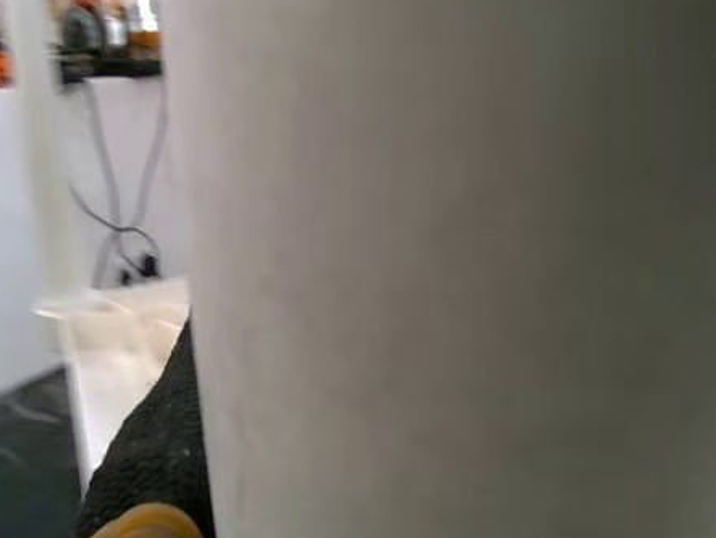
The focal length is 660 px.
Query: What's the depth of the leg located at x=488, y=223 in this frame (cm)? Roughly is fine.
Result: 5 centimetres.
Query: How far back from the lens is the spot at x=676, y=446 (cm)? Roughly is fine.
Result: 5 centimetres.
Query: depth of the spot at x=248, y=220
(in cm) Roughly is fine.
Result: 5 centimetres.
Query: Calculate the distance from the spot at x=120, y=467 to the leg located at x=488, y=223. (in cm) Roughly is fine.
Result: 5 centimetres.
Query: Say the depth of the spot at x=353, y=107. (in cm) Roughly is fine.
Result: 5 centimetres.
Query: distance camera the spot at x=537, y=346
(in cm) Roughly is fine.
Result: 5 centimetres.
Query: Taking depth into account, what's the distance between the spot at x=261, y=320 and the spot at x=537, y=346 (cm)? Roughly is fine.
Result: 2 centimetres.
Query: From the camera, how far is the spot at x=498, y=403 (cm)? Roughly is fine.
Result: 5 centimetres.
